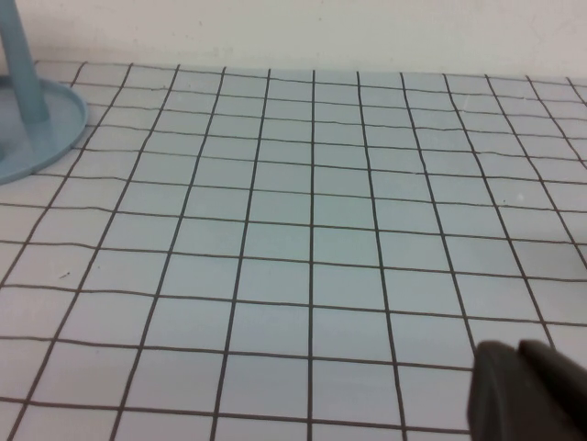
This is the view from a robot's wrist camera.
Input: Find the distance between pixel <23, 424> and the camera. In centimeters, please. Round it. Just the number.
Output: 27
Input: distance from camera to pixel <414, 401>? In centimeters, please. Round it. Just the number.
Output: 29
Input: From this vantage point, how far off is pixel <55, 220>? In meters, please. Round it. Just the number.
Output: 0.37
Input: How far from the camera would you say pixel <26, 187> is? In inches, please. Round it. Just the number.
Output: 16
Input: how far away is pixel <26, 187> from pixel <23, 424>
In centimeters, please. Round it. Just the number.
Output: 19
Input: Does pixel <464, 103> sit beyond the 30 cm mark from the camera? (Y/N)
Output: Y
